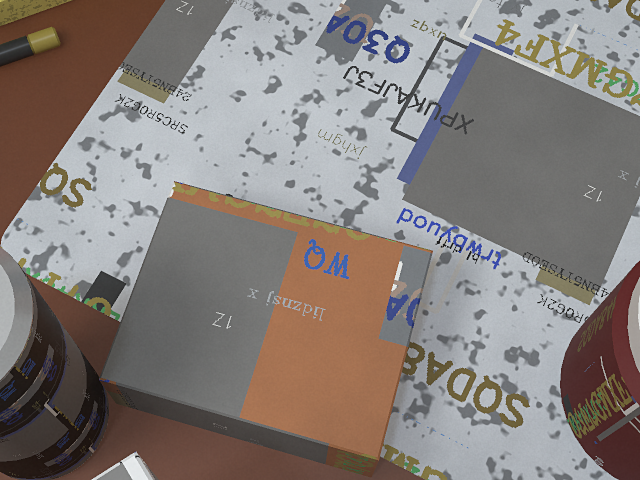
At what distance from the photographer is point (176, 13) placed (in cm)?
47.8

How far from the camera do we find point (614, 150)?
45.5 cm

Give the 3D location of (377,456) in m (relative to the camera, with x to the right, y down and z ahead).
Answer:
(0.021, 0.078, 0.359)

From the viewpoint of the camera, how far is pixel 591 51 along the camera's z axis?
475mm

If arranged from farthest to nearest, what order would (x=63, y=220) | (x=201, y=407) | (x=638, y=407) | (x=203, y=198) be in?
(x=63, y=220) > (x=203, y=198) > (x=201, y=407) > (x=638, y=407)

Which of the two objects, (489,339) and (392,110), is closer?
(489,339)

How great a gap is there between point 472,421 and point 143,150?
0.613 ft

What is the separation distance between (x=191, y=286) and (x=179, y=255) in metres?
0.014

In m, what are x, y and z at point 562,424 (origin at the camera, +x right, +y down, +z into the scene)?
(0.099, 0.075, 0.407)

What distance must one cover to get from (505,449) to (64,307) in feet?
0.629

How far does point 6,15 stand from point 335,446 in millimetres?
258

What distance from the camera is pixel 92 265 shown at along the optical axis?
42.8 cm

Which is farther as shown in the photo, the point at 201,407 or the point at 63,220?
the point at 63,220

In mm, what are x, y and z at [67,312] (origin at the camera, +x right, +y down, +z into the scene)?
(-106, 31, 420)

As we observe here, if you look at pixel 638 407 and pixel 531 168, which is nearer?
pixel 638 407

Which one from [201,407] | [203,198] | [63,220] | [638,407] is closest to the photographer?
[638,407]

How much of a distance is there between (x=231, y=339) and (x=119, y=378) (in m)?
0.043

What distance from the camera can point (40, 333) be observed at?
0.961ft

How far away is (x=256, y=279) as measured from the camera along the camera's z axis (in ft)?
1.260

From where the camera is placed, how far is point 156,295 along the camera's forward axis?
0.381m

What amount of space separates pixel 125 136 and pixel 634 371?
24.4 cm

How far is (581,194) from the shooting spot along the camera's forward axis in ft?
1.463

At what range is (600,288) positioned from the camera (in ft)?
1.408
